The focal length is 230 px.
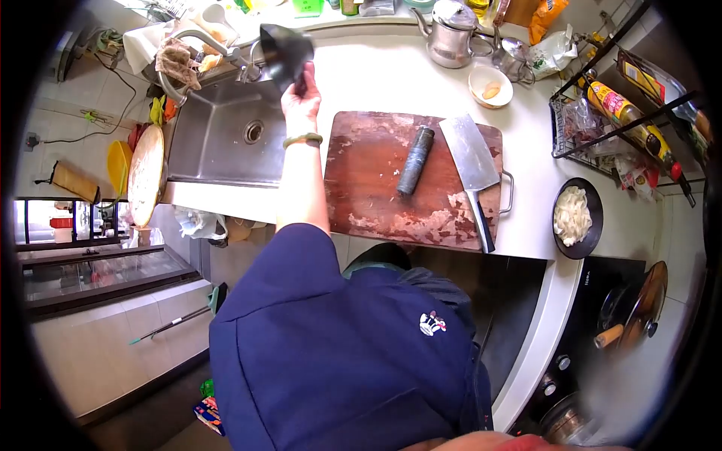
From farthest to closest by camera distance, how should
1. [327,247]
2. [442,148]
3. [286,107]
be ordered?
[442,148]
[286,107]
[327,247]

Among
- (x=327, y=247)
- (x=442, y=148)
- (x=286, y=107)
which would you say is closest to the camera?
(x=327, y=247)

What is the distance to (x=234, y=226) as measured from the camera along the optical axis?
3.933 ft

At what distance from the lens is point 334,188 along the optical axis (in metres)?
0.508

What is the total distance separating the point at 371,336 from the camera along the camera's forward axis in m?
0.177

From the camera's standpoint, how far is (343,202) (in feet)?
1.657

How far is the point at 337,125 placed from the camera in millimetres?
509

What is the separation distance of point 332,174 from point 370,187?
9.0 cm

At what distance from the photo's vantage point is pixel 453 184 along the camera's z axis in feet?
1.520

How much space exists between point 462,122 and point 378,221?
0.951 feet

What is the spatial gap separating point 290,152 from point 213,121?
2.933ft

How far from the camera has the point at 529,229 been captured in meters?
0.463

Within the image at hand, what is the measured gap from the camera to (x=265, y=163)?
821 mm

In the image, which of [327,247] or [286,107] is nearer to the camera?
[327,247]

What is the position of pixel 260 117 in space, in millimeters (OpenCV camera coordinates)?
(-458, -425, 843)

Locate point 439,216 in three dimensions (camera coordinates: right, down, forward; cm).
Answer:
(15.0, -0.1, 46.9)

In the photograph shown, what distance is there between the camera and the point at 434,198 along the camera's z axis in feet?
1.548

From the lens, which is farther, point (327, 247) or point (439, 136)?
point (439, 136)

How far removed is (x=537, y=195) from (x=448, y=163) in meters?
0.249

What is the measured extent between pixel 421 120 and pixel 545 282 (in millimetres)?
542

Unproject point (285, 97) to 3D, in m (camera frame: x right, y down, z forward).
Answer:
(-0.158, -0.229, 0.380)

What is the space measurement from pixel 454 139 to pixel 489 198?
148 mm

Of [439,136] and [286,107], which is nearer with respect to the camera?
[286,107]
